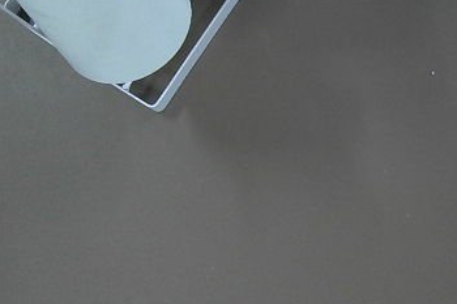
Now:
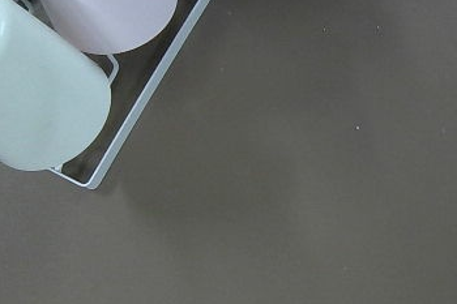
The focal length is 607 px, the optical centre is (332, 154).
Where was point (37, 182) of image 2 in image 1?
[104, 98]
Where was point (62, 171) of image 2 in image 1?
[129, 90]
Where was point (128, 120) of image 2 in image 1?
[199, 45]
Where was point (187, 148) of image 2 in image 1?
[256, 78]
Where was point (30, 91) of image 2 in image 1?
out of view
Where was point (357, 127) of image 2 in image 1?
[432, 72]
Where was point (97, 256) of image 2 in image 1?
[159, 179]
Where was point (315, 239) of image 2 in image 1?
[379, 183]
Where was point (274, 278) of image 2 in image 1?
[335, 218]
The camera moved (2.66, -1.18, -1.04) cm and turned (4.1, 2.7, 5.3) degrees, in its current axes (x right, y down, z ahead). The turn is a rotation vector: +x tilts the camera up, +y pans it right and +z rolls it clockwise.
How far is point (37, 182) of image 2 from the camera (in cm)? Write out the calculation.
Same point in image 1: (104, 98)
Lens distortion: small
Corrected for the turn = (104, 98) rotated by (-4.1, -2.7, -5.3) degrees = (69, 164)
Shift in x = 69 − 37 = 32 px
Pixels from centre = 69 − 332 = -263 px
Depth = (focal length × move right − pixels from centre × move ahead) ÷ shift = (607 × 2.66 − (-263) × (-1.04)) ÷ 32 = (1614.62 − 273.52) ÷ 32 = 1341.1 ÷ 32 = 41.9 cm
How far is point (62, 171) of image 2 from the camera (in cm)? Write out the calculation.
Same point in image 1: (129, 90)
Lens distortion: small
Corrected for the turn = (129, 90) rotated by (-4.1, -2.7, -5.3) degrees = (94, 153)
Shift in x = 94 − 62 = 32 px
Pixels from centre = 94 − 332 = -238 px
Depth = (focal length × move right − pixels from centre × move ahead) ÷ shift = (607 × 2.66 − (-238) × (-1.04)) ÷ 32 = (1614.62 − 247.52) ÷ 32 = 1367.1 ÷ 32 = 42.7 cm
